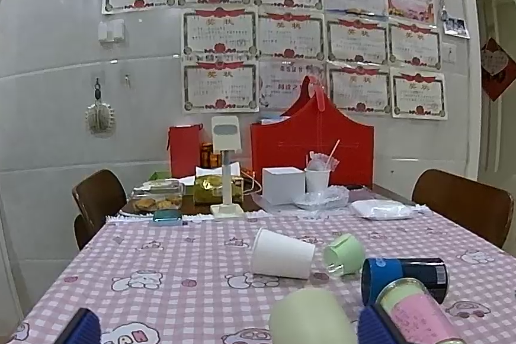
**Question:** To land on the pink-and-green cup at (423, 329), should the small green cup at (345, 253) move up or down on screen?
**Answer:** down

**Question:** Left or right: which way does the white paper cup at (282, 255) travel to reach the pink-and-green cup at (423, 329) in this shot?
**Answer:** right

**Question:** Within the camera frame, is the white box at (282, 187) situated up or down from the dark blue cup at (400, 270)?
**Answer:** up

**Question:** From the camera's point of view, does the pink-and-green cup at (423, 329) need to move closer or farther to get to the dark blue cup at (400, 270)?
**Answer:** farther

**Question:** On screen, relative to the pink-and-green cup at (423, 329), is the white paper cup at (282, 255) up or down?
**Answer:** up

**Question:** The dark blue cup at (400, 270) is fixed in place; which horizontal direction should the white box at (282, 187) be shifted to reach it?
**Answer:** right

**Question:** From the camera's viewpoint, does the white paper cup at (282, 255) sit closer or farther than the pink-and-green cup at (423, 329)?
**Answer:** farther

**Question:** Looking at the pink-and-green cup at (423, 329), would the white box at (282, 187) have to come closer to the camera or go farther from it to end up there?
**Answer:** closer

